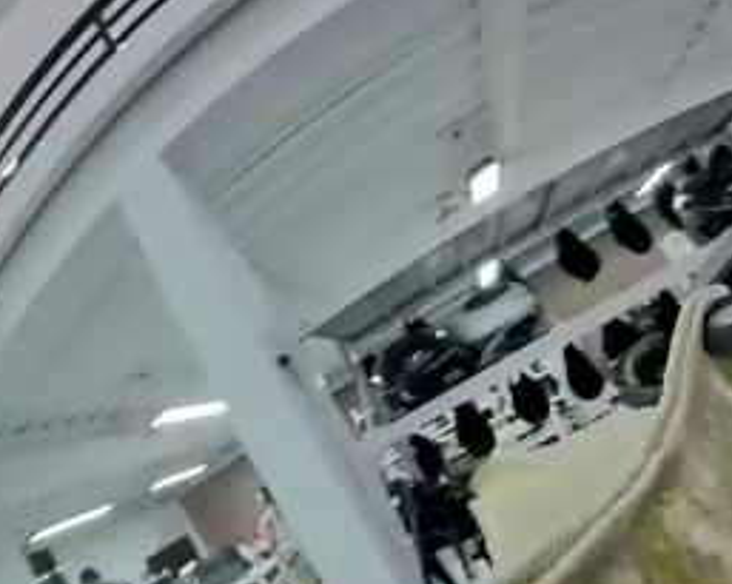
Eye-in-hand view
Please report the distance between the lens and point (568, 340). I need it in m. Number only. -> 1.17
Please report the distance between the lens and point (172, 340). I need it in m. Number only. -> 3.23
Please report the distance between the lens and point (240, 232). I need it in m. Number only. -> 2.72
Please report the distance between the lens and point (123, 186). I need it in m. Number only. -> 1.58
